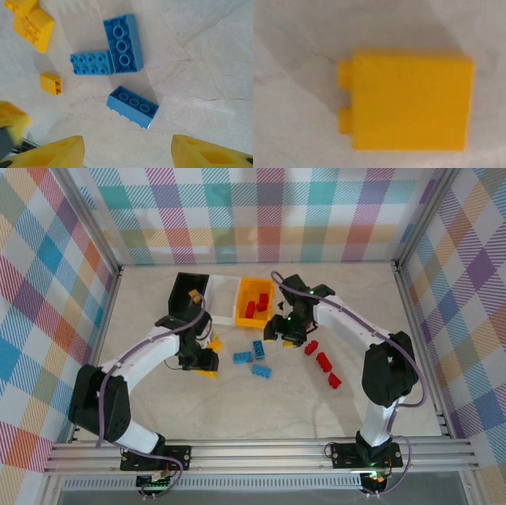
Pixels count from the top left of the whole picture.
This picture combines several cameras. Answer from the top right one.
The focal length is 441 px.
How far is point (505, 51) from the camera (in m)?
0.15
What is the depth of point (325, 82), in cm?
15.0
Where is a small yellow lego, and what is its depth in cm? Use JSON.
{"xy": [407, 102], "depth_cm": 14.1}
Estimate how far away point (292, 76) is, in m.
0.15
